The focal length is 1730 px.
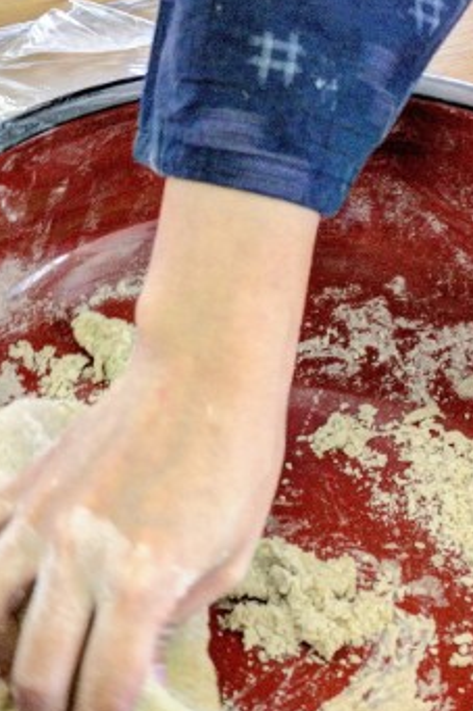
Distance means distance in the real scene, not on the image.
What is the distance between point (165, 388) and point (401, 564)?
0.85ft

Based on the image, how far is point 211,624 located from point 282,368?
219mm

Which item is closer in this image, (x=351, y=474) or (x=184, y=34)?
(x=184, y=34)

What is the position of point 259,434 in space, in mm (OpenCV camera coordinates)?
(9, 30, 674)

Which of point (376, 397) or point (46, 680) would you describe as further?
point (376, 397)

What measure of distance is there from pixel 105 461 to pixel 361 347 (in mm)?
326

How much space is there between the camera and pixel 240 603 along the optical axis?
0.86 metres

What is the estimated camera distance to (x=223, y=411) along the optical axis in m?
0.67

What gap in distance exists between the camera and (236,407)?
67 centimetres

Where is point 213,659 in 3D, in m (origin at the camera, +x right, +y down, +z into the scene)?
(-0.01, 0.15, 0.85)

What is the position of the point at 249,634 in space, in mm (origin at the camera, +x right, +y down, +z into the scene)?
(6, 135, 855)

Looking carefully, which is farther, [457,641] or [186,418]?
[457,641]

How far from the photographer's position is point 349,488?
0.92 metres

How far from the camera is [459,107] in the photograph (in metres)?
0.91

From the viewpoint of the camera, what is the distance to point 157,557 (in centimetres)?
66

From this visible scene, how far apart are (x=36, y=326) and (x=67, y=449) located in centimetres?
26

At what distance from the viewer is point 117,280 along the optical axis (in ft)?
3.17

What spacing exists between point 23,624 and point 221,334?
14cm

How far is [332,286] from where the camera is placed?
98cm

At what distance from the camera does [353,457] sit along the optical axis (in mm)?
937
